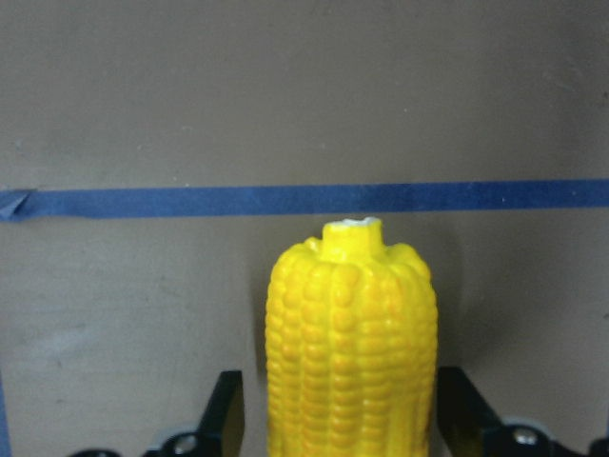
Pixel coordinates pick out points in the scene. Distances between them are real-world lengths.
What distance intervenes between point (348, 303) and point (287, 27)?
3.57 inches

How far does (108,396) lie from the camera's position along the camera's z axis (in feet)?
0.533

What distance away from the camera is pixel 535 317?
0.162 metres

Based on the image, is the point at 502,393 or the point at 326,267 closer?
the point at 326,267

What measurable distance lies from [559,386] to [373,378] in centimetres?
9.4

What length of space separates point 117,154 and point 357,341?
0.100m

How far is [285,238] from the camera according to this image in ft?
0.507

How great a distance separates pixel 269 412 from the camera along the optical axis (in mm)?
133

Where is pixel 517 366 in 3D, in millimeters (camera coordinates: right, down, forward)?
(79, 51, 165)

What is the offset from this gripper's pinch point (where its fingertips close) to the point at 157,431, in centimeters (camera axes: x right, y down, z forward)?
(-6.8, 1.8, 0.5)

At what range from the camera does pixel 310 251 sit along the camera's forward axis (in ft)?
0.429

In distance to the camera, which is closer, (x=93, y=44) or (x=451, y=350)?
(x=93, y=44)

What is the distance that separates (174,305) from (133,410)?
0.145 ft

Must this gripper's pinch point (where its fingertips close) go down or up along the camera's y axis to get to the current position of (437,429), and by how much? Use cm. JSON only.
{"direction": "down", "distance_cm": 1.8}

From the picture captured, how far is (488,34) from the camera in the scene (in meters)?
0.145

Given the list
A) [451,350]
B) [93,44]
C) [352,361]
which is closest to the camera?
[352,361]

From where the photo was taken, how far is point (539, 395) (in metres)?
0.167

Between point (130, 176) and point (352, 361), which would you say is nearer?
point (352, 361)

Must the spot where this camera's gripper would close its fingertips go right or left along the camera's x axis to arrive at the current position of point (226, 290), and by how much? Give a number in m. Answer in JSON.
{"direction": "left", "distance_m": 0.040}

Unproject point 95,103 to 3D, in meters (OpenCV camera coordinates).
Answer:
(-0.069, -0.042, 0.146)

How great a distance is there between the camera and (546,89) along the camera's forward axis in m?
0.148

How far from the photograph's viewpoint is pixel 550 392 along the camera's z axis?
16.7cm

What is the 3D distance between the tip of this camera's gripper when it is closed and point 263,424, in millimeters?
32

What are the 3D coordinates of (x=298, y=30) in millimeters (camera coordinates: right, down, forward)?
(-2, -65, 144)

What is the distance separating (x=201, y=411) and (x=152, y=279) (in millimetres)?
53

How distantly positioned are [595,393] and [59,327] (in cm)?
20.1

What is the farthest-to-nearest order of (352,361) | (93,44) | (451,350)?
(451,350) > (93,44) > (352,361)
